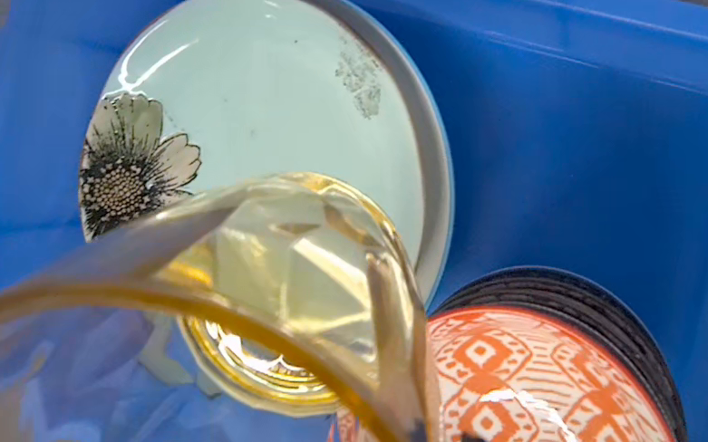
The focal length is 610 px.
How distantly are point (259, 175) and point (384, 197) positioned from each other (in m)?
0.074

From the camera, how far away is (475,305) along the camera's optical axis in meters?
0.223

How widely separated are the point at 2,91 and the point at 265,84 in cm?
12.2

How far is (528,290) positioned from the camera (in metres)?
0.228

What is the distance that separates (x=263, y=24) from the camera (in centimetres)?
31.2

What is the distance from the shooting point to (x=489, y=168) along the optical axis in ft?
1.053

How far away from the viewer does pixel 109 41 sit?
35.0 cm

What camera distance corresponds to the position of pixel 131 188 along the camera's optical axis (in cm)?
36.3

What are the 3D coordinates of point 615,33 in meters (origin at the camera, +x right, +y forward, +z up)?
(0.105, 0.225, 0.070)

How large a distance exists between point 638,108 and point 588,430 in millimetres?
162

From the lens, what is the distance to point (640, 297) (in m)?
0.299

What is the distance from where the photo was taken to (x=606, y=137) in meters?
0.296

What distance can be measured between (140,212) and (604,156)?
25.6 cm

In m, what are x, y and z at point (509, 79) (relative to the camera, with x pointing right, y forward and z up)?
(0.083, 0.311, 0.071)

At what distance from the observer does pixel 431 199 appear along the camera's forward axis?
28.6cm

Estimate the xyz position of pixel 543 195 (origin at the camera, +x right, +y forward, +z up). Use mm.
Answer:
(101, 312, 13)
